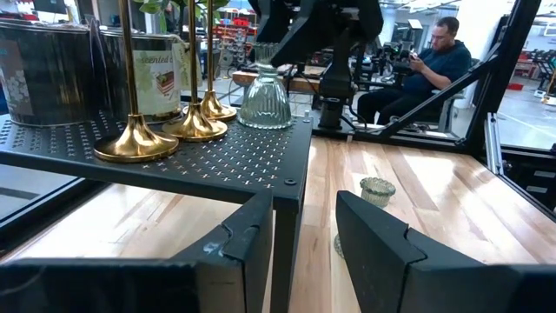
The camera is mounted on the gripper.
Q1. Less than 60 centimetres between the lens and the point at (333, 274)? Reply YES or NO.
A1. YES.

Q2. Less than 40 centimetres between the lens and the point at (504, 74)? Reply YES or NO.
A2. NO.

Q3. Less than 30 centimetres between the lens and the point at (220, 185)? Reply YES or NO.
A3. YES.

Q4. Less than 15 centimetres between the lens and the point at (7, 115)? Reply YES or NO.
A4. NO.

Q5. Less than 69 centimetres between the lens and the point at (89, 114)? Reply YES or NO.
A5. YES.

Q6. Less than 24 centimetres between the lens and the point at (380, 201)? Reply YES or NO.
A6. NO.

